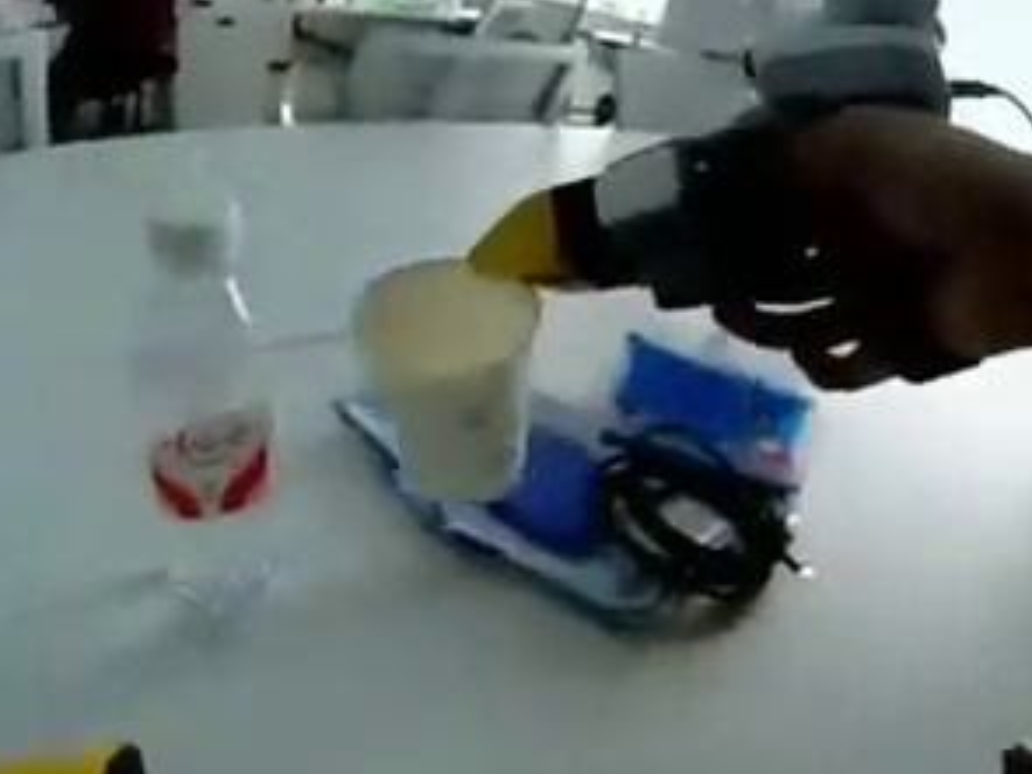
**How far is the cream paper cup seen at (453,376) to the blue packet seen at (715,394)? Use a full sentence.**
The distance of the cream paper cup from the blue packet is about 249 millimetres.

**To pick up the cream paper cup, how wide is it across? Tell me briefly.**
For the cream paper cup, the width is 63 millimetres.

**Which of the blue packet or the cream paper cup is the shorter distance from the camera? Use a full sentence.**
Between the cream paper cup and the blue packet, the nearer to the camera turns out to be the cream paper cup.

